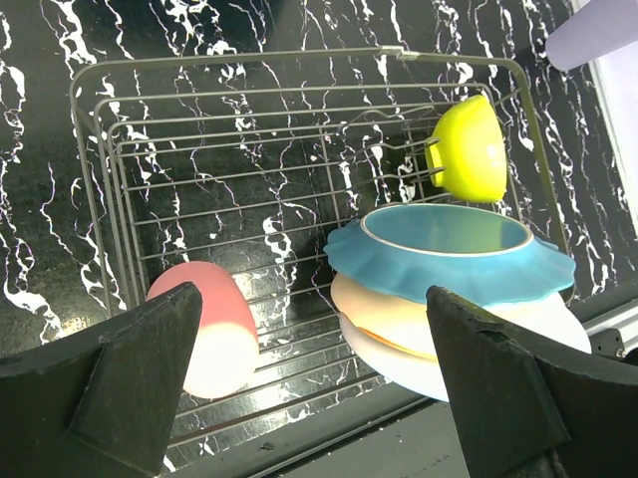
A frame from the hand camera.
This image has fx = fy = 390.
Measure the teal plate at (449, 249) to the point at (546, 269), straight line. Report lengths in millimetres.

About 70 millimetres apart.

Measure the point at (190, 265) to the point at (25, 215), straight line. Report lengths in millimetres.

About 150 millimetres apart.

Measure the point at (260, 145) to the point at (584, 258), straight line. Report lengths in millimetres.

About 484 millimetres apart.

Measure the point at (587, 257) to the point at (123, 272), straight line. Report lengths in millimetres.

About 601 millimetres apart.

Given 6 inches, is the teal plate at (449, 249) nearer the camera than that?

no

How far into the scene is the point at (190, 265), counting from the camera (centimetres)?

Depth: 30.8 centimetres.

